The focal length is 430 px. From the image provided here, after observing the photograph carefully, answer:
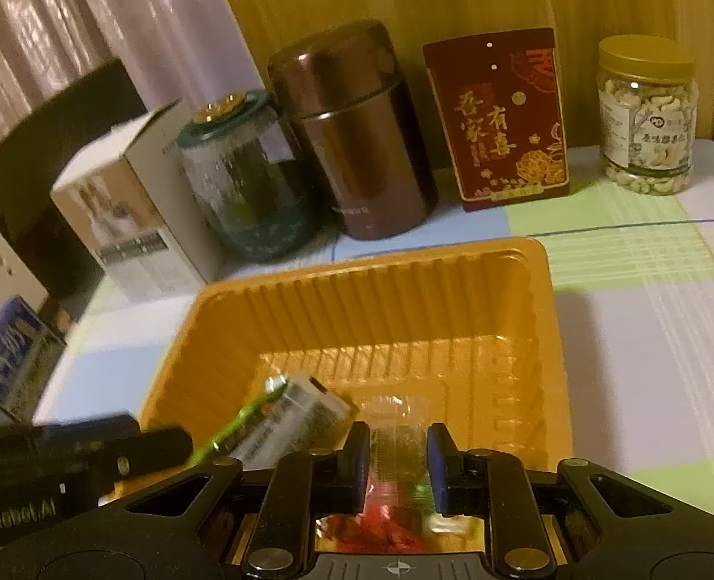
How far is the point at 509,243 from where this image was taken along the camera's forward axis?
0.263 m

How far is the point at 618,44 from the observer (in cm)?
30.0

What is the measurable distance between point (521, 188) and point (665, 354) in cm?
20.6

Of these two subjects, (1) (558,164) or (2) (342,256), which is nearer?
(1) (558,164)

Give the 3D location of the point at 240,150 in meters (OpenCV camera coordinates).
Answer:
(-0.107, -0.128, 0.374)

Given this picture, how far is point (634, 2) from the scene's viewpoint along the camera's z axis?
0.979 ft

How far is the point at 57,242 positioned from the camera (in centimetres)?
71.6

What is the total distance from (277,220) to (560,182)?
0.273 metres

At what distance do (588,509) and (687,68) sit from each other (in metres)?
0.385

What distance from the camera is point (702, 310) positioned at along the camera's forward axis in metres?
0.245

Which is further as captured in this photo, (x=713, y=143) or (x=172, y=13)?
(x=172, y=13)

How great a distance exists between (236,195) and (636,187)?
1.255 feet

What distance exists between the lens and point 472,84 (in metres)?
0.318

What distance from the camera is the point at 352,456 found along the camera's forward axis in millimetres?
102

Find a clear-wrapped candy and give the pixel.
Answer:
[395, 433]

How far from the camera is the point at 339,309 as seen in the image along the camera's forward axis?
0.322 m

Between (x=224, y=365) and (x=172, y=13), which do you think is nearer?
(x=224, y=365)

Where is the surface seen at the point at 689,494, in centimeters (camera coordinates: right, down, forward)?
(18.5, 11.2, 17.1)
